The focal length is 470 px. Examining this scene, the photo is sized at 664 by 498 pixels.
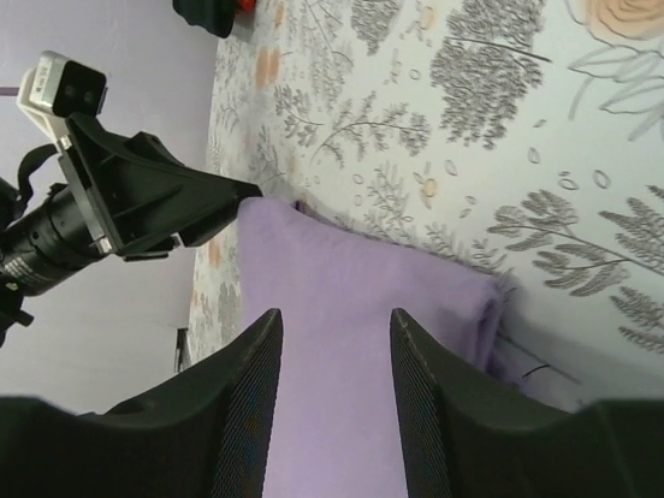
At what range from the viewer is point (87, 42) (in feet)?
2.02

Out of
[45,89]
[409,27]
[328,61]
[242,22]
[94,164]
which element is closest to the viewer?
[409,27]

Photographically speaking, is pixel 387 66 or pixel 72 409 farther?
pixel 72 409

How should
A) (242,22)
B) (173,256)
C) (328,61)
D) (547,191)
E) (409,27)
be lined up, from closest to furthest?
(547,191) → (409,27) → (328,61) → (242,22) → (173,256)

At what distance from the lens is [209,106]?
705 mm

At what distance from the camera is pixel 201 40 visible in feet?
2.18

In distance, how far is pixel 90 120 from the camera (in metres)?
0.32

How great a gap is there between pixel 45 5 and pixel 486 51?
2.058 feet

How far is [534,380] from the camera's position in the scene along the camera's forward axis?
13.9 centimetres

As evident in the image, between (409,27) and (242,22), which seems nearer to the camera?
(409,27)

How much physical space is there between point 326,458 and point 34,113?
0.31 metres

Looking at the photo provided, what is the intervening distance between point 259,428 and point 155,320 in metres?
0.76

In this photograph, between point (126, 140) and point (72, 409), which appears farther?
point (72, 409)

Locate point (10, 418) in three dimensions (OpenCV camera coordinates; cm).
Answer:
(-2.3, 1.2, 3.4)

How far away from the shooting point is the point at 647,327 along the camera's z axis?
0.11m

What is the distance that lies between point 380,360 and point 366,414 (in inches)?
1.04

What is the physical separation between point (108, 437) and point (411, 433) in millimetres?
73

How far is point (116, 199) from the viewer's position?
0.31m

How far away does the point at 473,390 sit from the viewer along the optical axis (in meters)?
0.08

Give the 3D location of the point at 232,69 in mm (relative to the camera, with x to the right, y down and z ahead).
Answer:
(-112, -203, 538)

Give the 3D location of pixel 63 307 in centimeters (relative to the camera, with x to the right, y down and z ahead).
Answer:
(-41.9, 9.1, 73.7)

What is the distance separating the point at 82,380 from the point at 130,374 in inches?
2.99

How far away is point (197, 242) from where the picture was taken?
1.210 ft
